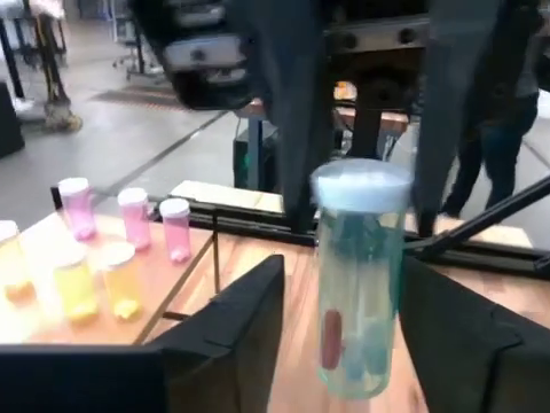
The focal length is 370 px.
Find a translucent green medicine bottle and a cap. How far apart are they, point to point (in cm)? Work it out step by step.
Translucent green medicine bottle: at (358, 287), depth ≈ 9.8 cm
Cap: at (361, 189), depth ≈ 9.1 cm
Difference in the image plane ≈ 2.5 cm
Depth difference = 9.8 - 9.1 = 0.7 cm
Distance = √(difference in the image plane² + depth difference²) = √(2.5² + 0.7²) = 2.6 cm
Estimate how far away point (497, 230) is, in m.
0.752
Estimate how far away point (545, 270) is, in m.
0.611
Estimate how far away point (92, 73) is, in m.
4.905
